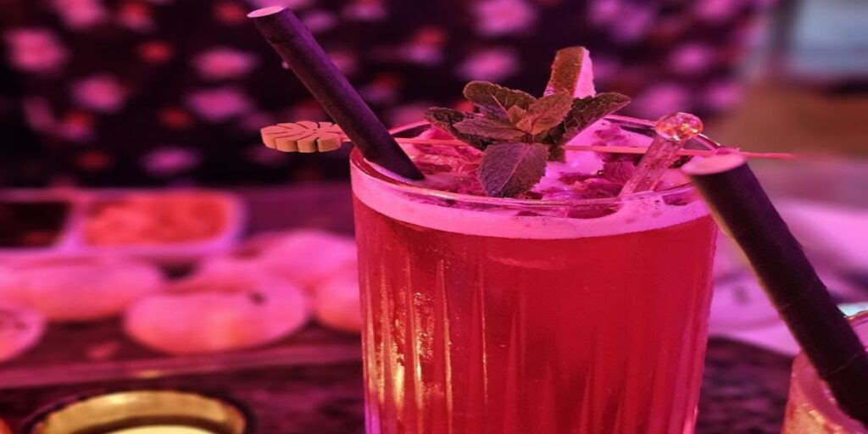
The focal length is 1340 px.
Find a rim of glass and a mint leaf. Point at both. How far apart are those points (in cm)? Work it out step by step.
Rim of glass: at (501, 201), depth ≈ 29.3 cm
Mint leaf: at (585, 115), depth ≈ 31.4 cm
Difference in the image plane ≈ 2.9 cm
Depth difference = 31.4 - 29.3 = 2.1 cm
Total distance = √(difference in the image plane² + depth difference²) = √(2.9² + 2.1²) = 3.6 cm
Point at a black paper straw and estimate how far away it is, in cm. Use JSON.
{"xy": [331, 89], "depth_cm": 30.7}
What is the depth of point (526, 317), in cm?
31.0
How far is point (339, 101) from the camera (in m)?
0.31
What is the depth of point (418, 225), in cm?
31.0
